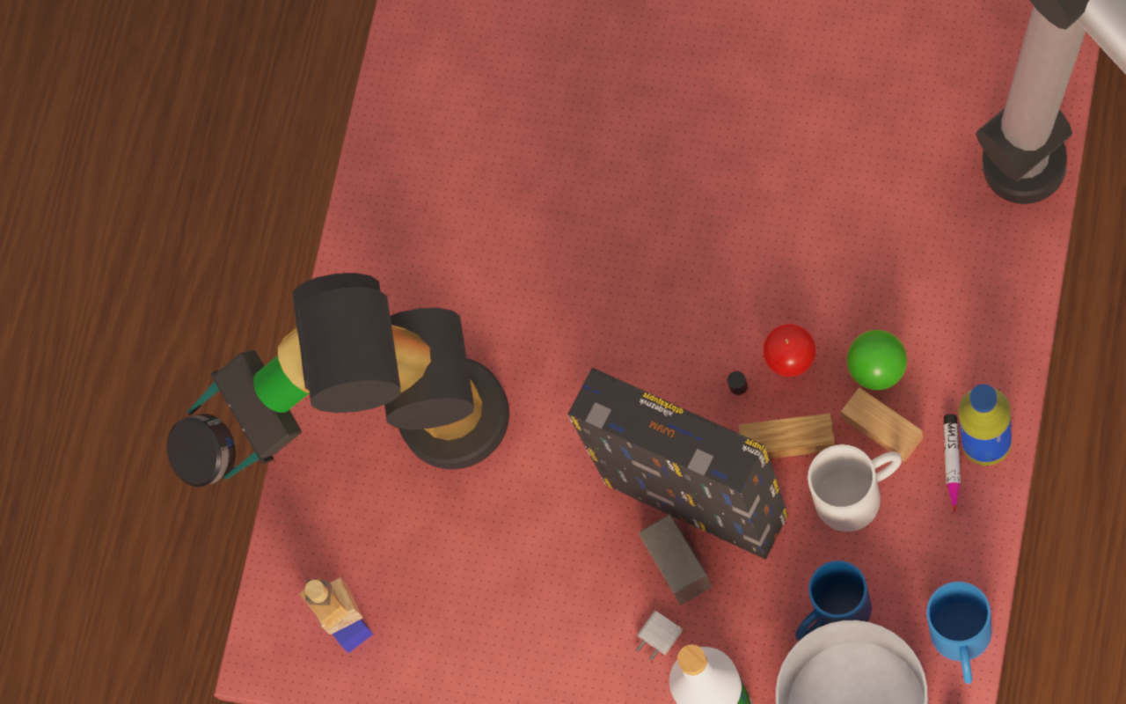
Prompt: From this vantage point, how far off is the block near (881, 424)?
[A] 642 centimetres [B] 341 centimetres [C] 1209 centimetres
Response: B

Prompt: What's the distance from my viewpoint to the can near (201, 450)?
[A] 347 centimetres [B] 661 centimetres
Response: A

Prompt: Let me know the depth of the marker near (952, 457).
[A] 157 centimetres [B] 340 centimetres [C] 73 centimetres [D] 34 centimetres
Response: B

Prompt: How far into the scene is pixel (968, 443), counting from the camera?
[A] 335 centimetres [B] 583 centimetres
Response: A

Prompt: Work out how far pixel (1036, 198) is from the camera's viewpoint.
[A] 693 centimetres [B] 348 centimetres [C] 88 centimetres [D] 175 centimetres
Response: B

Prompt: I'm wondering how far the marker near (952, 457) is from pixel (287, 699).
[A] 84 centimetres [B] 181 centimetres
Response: A

